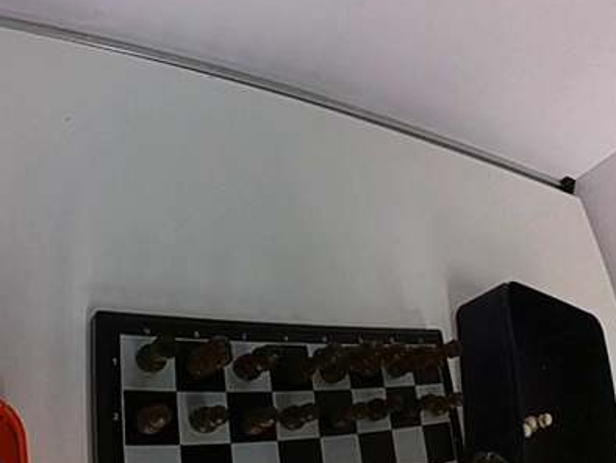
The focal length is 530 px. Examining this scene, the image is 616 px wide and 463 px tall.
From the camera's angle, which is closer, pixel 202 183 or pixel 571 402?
pixel 202 183

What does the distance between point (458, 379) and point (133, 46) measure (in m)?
0.411

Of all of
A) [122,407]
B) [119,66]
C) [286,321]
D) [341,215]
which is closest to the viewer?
[122,407]

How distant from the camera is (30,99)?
0.341 meters

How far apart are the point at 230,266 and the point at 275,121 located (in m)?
0.161

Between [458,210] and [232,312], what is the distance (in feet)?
1.018

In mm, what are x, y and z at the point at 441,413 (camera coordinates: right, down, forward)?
(106, 140, 391)

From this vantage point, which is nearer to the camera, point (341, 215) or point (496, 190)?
point (341, 215)

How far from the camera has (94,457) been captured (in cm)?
25.4

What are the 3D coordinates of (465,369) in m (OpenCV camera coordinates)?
(0.141, 0.121, 0.450)

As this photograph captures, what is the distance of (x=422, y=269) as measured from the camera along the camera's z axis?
48.5 centimetres

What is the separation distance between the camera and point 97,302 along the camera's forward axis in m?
0.304

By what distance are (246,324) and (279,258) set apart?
0.074 meters

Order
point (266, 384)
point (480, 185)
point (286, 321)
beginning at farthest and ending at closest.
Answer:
point (480, 185) → point (286, 321) → point (266, 384)

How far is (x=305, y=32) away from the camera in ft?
1.546

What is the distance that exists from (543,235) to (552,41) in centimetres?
24.9

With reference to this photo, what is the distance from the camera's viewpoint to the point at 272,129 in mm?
462

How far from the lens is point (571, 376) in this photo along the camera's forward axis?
0.528m

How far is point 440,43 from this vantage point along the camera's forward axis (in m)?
0.510

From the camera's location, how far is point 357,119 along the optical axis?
54.1 centimetres

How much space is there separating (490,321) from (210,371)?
0.261 meters

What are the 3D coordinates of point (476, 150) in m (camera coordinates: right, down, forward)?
(0.226, -0.106, 0.687)

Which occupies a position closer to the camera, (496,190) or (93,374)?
(93,374)
